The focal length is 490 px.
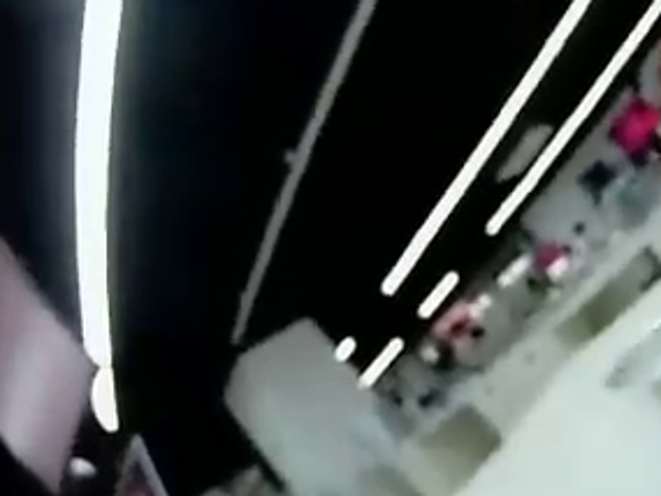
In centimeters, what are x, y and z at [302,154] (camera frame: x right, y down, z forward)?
(-17.5, -61.3, 315.7)

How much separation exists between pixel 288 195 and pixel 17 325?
268.8 cm

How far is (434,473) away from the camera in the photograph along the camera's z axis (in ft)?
9.774

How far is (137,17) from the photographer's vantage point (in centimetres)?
197.9

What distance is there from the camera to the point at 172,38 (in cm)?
219.8

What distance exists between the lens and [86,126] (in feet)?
6.034

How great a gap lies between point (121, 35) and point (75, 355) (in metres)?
1.402

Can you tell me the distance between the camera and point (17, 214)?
2168 mm

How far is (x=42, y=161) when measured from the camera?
2105 mm

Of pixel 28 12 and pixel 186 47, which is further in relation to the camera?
pixel 186 47

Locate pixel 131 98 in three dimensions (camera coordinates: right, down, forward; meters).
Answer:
(-0.994, -0.800, 2.302)

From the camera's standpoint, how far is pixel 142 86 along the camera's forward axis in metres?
2.297

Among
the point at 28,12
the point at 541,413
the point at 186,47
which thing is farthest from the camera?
the point at 186,47

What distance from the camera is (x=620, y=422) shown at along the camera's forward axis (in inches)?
16.27

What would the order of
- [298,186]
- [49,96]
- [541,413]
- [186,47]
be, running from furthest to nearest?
1. [298,186]
2. [186,47]
3. [49,96]
4. [541,413]

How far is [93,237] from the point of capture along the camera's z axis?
2310mm

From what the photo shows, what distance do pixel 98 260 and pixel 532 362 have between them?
8.134ft

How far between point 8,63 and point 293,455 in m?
3.783

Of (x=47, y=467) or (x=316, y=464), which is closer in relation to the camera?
(x=47, y=467)

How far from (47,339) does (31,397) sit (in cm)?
20.8

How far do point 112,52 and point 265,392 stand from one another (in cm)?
357.6

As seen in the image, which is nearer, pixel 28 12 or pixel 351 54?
pixel 28 12

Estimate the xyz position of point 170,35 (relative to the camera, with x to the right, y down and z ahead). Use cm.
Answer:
(-75.7, -107.4, 218.2)
